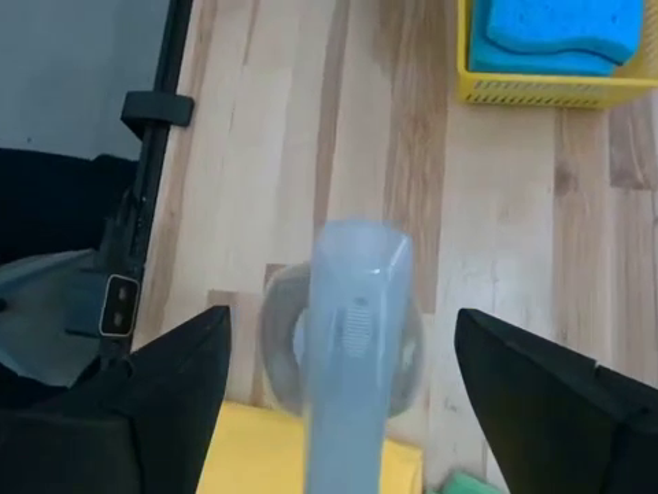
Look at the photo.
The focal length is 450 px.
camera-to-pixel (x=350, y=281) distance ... 3.9 inches
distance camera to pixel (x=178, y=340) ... 3.2 inches
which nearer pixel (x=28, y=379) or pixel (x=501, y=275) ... pixel (x=501, y=275)
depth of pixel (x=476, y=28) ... 13.7 inches
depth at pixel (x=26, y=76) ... 49.8 inches
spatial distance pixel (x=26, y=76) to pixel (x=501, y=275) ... 57.8 inches
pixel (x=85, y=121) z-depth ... 48.5 inches
